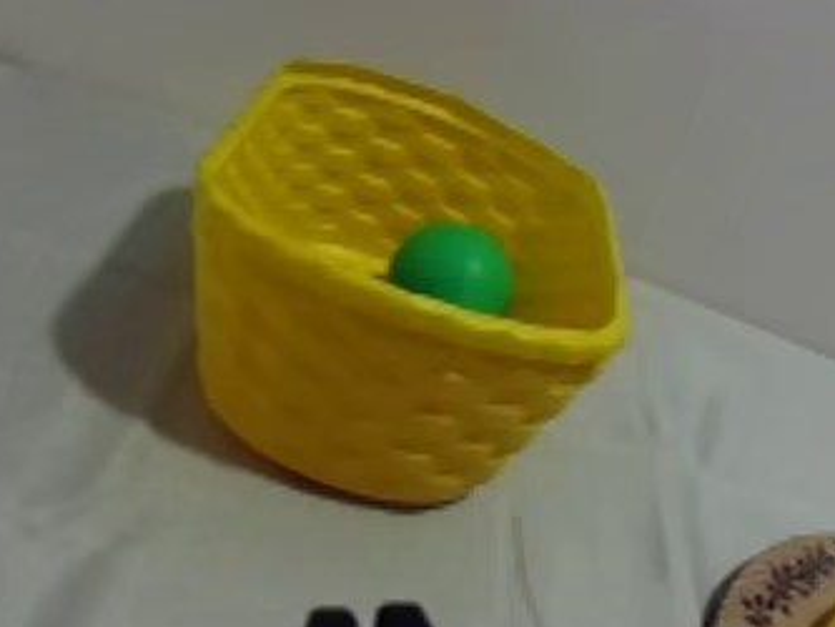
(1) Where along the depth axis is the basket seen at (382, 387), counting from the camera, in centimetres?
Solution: I'd estimate 37.4 cm.
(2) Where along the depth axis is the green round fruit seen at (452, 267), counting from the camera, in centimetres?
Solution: I'd estimate 47.8 cm.
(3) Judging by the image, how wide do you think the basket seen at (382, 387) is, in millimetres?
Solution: The basket seen at (382, 387): about 171 mm.
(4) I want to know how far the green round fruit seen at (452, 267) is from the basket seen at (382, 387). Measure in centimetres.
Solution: Somewhere around 12.6 cm.
